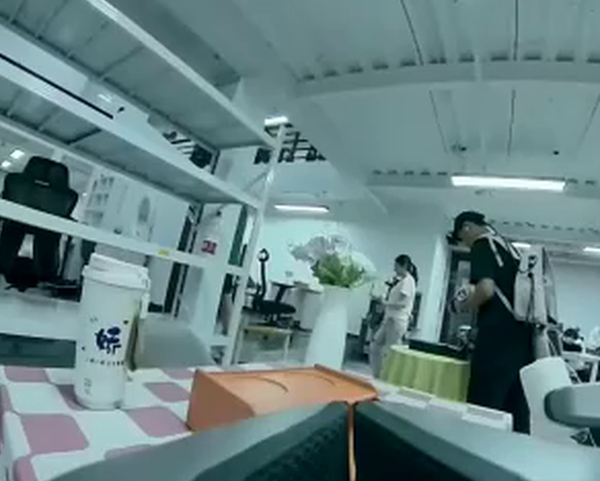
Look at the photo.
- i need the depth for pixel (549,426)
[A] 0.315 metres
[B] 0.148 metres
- [B]
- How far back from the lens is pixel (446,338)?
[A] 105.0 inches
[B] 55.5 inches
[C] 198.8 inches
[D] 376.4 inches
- [C]
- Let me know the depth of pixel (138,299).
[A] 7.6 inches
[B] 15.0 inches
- [B]
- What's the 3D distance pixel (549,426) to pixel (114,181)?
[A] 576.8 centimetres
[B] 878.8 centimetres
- [A]
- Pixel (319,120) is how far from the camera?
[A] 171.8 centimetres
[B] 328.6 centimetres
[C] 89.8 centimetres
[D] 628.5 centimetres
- [B]
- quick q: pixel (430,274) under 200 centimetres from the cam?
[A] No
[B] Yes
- [A]
